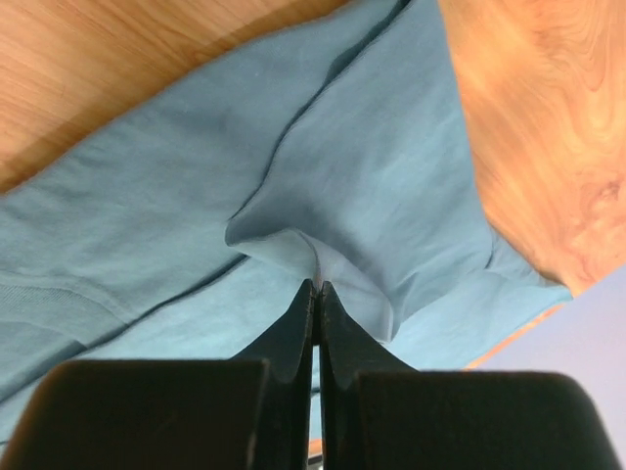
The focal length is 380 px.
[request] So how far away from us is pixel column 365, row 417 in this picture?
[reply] 3.2 centimetres
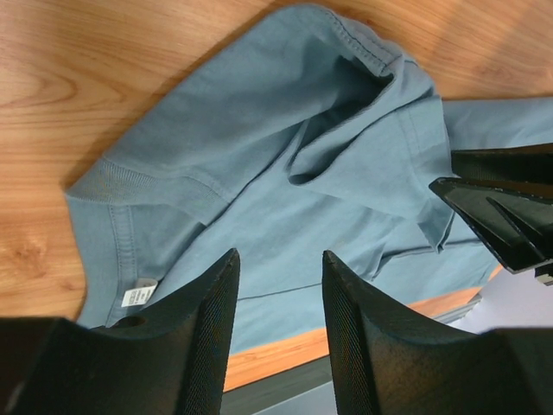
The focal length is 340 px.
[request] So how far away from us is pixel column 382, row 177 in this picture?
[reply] 23.8 centimetres
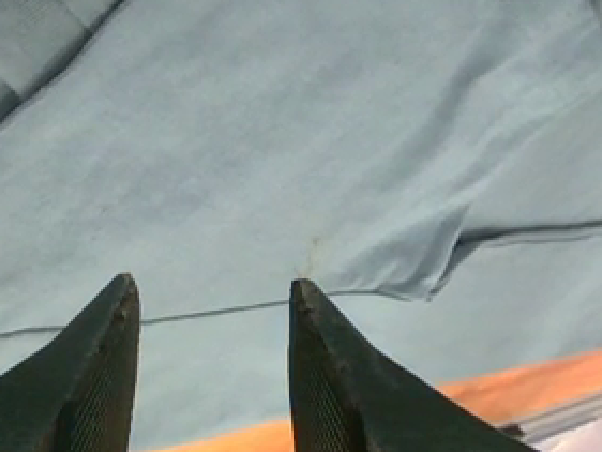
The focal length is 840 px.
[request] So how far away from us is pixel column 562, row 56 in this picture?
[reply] 29.3 centimetres
